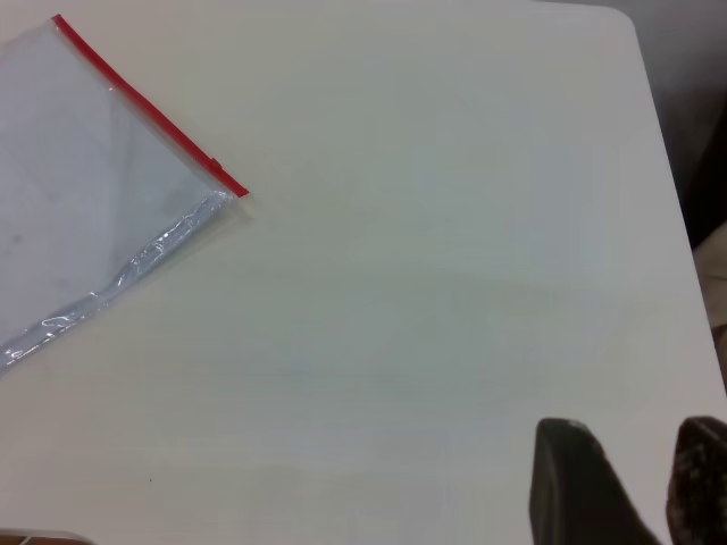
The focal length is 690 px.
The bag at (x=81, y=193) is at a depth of 22 in.
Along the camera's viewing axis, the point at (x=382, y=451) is 19 in out.
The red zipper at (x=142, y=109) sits 24 in from the camera.
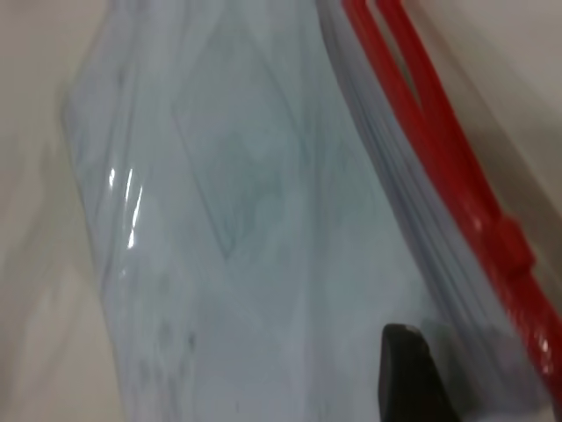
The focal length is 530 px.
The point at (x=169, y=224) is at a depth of 10 in.
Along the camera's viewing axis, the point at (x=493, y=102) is 5 in out.
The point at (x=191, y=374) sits 9 in from the camera.
